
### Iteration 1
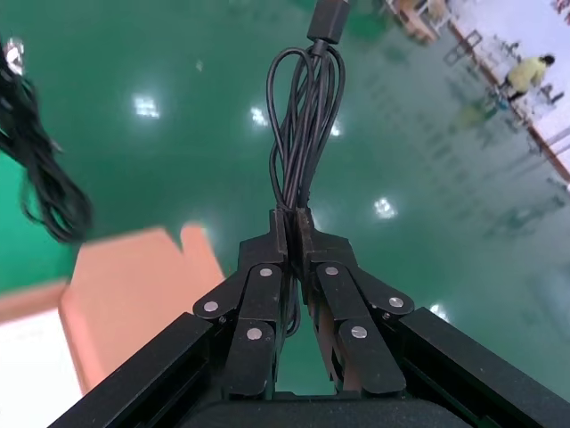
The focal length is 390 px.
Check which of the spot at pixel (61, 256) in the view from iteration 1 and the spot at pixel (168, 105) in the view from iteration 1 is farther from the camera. The spot at pixel (168, 105) in the view from iteration 1

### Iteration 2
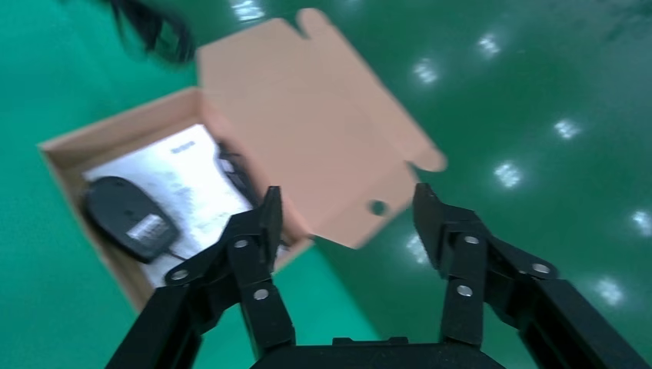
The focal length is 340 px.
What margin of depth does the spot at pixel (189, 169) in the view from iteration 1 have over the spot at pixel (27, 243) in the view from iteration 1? 283 millimeters

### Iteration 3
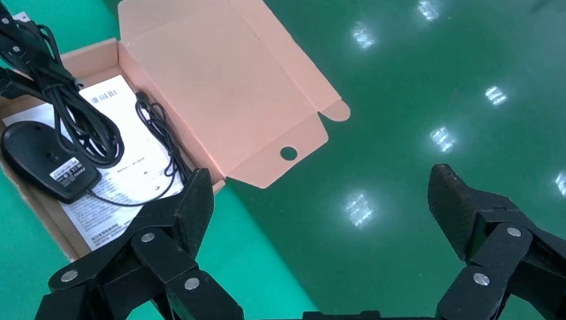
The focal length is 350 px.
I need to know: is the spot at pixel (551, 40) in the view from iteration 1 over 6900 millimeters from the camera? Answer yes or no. No
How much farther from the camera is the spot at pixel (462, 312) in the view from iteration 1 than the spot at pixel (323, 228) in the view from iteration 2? 676 millimeters
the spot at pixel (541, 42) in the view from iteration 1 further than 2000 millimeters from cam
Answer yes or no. Yes
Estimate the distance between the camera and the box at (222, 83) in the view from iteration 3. 489 millimeters
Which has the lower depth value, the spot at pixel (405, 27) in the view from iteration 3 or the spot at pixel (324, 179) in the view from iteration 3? The spot at pixel (324, 179) in the view from iteration 3
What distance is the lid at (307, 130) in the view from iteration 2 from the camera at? 444 millimeters
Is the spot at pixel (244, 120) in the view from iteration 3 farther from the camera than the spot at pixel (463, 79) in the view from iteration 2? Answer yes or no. No
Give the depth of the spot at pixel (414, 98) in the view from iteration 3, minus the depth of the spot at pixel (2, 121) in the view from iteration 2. 259 millimeters
